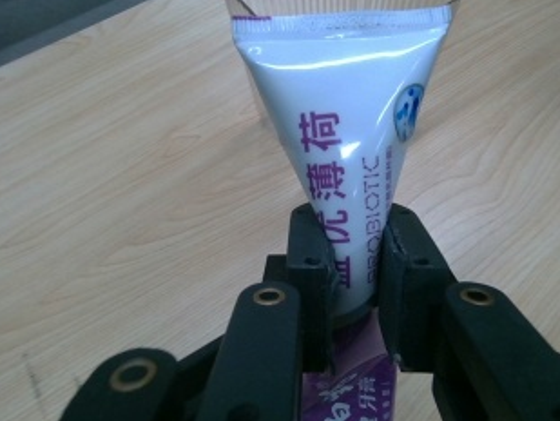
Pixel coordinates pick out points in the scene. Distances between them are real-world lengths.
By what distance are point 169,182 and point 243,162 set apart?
0.185ft

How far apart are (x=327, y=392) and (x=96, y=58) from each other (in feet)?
1.237

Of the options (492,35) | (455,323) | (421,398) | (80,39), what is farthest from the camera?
(80,39)

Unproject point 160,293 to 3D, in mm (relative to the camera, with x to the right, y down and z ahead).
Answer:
(-76, 53, 257)

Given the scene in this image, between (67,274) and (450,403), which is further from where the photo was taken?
(67,274)

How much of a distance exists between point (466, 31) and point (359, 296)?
352 mm

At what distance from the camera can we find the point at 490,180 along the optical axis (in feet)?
0.898

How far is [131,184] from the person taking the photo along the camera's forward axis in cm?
30.0

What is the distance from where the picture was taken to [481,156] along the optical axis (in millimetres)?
284

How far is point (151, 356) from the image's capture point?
6.2 cm

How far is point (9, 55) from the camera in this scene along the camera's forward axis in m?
1.353

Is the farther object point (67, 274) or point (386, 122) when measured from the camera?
point (67, 274)

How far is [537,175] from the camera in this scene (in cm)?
27.2

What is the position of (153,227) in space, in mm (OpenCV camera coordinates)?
(-88, 12, 281)

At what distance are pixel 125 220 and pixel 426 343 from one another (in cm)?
25.0

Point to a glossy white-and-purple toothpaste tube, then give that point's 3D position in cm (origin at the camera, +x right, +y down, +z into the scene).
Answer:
(337, 131), at (1.1, -1.5, 7.5)

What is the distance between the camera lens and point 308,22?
0.075m

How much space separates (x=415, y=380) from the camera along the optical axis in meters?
0.216
